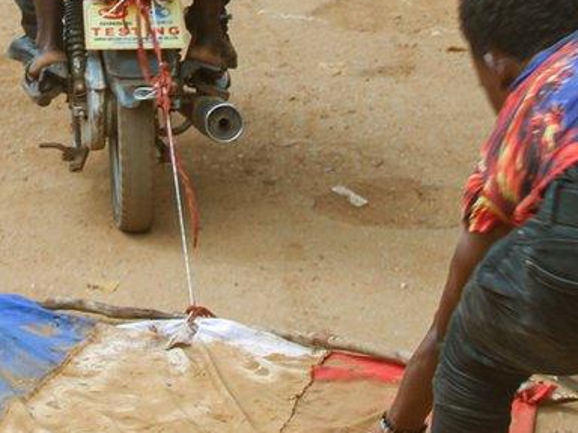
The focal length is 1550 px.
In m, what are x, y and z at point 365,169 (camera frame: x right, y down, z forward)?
(0.28, -0.18, 5.78)

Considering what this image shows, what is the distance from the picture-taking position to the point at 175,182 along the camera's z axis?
4990 mm

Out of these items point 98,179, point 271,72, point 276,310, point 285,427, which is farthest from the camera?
point 271,72

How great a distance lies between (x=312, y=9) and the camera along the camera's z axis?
25.9 feet

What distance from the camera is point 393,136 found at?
241 inches

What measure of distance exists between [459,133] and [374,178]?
603mm

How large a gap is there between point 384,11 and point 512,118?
5476mm

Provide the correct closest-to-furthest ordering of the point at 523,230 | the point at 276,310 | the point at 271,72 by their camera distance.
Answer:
the point at 523,230, the point at 276,310, the point at 271,72

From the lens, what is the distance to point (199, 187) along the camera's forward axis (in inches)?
219

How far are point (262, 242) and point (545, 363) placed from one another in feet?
9.08

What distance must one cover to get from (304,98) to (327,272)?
1807mm

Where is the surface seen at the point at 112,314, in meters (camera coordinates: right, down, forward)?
(-0.50, 0.28, 4.38)

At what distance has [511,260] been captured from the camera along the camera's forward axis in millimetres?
2344

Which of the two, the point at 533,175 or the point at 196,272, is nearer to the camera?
the point at 533,175

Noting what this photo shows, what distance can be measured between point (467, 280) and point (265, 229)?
261cm

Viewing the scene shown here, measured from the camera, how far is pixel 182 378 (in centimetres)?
402

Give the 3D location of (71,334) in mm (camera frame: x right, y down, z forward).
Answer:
(-603, 328, 4270)

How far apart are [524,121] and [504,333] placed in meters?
0.33

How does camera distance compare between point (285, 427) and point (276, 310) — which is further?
point (276, 310)

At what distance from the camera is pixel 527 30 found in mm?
2581

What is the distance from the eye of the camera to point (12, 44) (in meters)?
5.91

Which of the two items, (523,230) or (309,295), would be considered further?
(309,295)

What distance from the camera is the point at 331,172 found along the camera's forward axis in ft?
18.9
